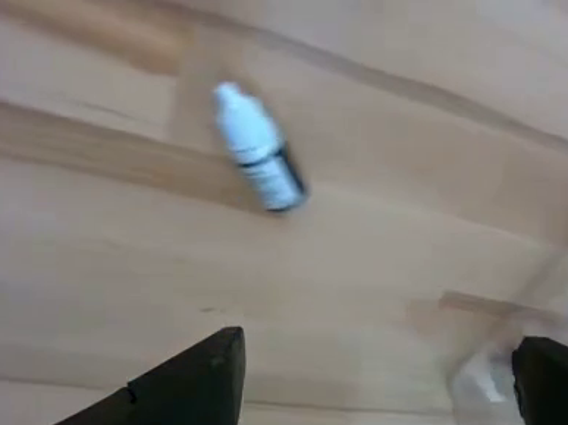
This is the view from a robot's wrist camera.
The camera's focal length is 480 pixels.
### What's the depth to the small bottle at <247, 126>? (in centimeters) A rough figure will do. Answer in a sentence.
The camera sees the small bottle at <247, 126> at a depth of 16 cm.

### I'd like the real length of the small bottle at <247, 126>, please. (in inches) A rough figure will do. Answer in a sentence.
The true length of the small bottle at <247, 126>, not its pixel size, is 2 in.

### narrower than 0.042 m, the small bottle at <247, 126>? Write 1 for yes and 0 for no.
1

